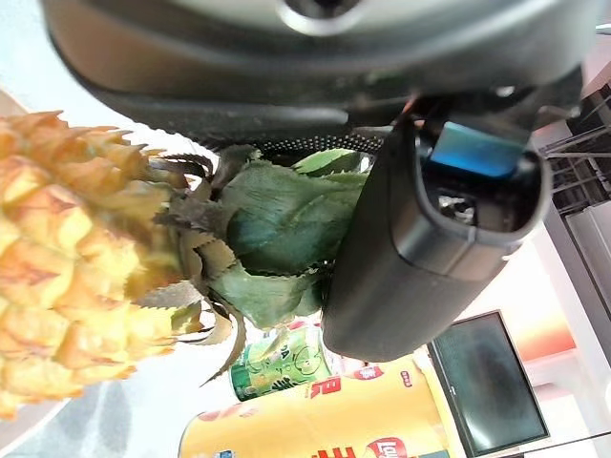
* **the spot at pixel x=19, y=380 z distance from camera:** 73 millimeters
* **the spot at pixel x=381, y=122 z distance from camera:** 62 millimeters
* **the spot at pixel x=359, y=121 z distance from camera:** 61 millimeters
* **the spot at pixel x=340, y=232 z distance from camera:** 76 millimeters
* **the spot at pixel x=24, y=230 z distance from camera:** 68 millimeters
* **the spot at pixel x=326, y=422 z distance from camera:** 198 millimeters
